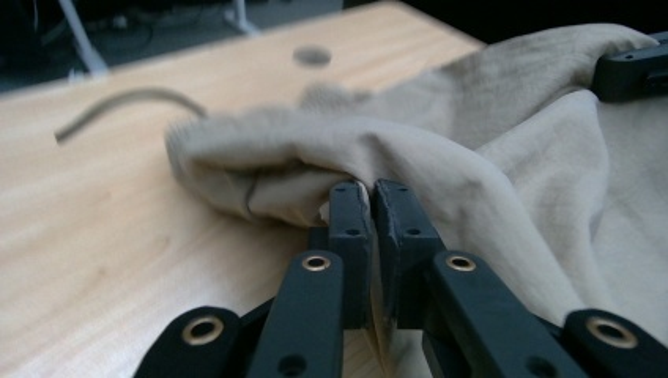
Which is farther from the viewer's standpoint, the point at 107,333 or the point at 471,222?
the point at 107,333

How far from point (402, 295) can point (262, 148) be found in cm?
10.5

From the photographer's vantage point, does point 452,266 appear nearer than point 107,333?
Yes

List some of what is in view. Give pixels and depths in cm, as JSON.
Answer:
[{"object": "khaki cloth", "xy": [440, 148], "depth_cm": 11.6}]

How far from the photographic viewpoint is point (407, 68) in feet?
1.480

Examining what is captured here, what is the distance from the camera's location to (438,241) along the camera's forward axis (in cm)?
7.8

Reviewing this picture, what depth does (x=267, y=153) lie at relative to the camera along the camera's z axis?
0.528ft

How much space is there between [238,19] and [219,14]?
0.202m

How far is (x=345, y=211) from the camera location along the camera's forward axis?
0.091m

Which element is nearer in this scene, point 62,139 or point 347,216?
point 347,216

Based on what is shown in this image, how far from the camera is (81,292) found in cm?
21.1

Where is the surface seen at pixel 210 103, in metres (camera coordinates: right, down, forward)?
(-0.129, -0.090, 0.355)

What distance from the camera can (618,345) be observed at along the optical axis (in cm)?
5.3

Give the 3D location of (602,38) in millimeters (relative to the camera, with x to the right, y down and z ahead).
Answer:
(144, -81, 182)

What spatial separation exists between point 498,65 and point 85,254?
0.953ft

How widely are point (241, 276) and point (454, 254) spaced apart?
186 millimetres

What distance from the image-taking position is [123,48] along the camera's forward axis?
1.603 m

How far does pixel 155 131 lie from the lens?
31.6cm
